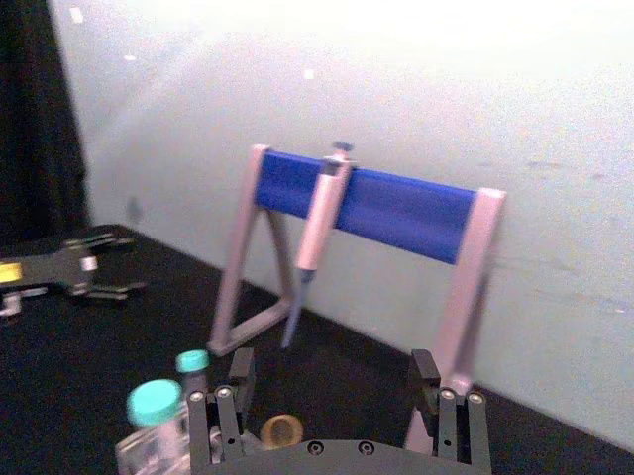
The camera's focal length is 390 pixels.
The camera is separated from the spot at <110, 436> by 39.0 cm.
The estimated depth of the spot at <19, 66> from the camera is 84.9 cm.
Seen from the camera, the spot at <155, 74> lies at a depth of 71.8 cm.
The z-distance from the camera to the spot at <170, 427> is 28.7 cm.
